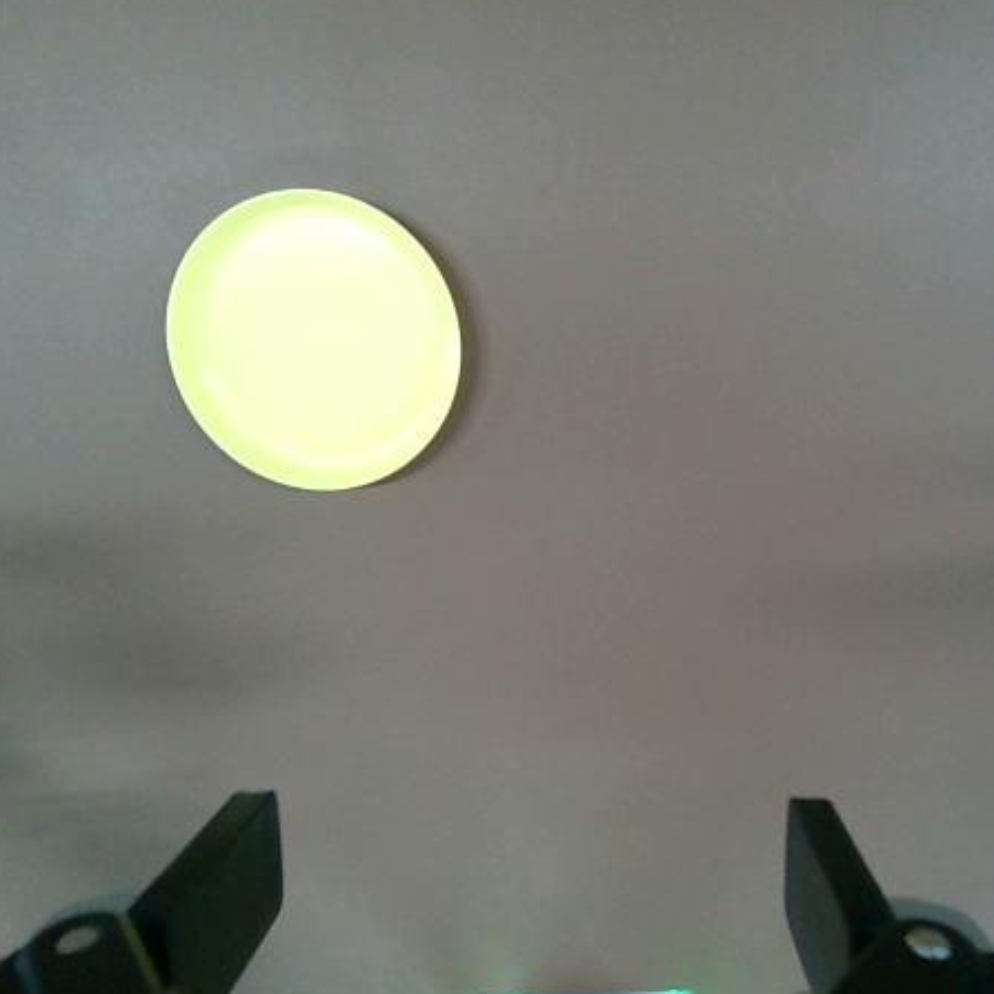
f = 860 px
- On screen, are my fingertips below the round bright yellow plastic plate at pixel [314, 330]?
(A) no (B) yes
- B
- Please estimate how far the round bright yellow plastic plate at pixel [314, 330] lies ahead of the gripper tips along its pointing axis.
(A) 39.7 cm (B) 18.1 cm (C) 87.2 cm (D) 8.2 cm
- A
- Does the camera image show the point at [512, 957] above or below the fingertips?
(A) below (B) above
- A
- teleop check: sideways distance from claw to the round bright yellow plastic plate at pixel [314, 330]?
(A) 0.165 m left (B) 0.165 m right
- A
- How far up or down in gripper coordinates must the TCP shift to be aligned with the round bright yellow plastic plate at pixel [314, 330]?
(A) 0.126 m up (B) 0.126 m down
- A
